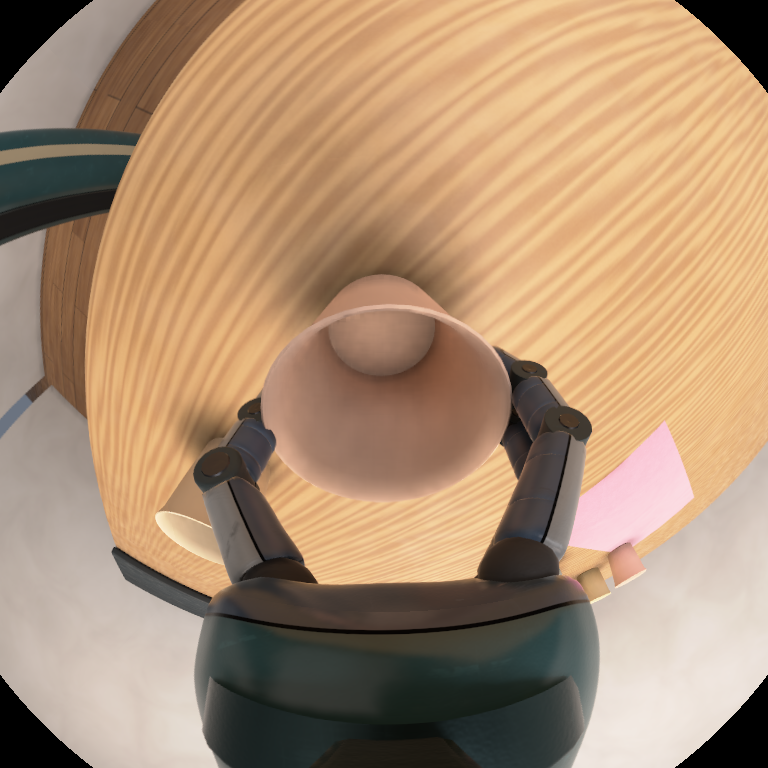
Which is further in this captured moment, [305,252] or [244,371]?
[244,371]

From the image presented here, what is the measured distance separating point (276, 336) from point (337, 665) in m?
0.174

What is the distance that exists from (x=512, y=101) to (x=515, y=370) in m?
0.149

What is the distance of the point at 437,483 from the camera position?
0.117 m

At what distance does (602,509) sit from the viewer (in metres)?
0.312

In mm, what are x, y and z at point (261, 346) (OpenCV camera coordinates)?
(-80, -24, 176)

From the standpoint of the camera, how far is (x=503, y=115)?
98mm

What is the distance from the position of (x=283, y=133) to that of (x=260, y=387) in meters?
0.164

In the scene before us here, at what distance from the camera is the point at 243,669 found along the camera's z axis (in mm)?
22

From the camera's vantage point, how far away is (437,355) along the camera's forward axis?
0.161m

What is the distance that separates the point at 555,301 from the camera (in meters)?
0.157

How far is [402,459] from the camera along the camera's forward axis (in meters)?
0.132

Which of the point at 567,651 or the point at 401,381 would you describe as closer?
the point at 567,651

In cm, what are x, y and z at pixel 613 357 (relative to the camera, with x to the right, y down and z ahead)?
(18.0, -2.1, 17.8)

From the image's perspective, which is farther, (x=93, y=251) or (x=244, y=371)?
(x=93, y=251)

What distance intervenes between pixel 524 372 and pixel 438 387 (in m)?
0.063

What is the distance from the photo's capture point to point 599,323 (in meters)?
0.163

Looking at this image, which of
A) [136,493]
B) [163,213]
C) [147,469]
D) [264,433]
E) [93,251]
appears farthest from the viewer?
[93,251]

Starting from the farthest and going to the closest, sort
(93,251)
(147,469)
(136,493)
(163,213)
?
1. (93,251)
2. (136,493)
3. (147,469)
4. (163,213)

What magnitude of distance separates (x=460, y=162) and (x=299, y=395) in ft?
0.464

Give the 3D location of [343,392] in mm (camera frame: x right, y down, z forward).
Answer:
(-22, 5, 158)

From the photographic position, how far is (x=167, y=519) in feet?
0.554

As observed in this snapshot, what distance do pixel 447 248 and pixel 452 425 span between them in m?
0.094
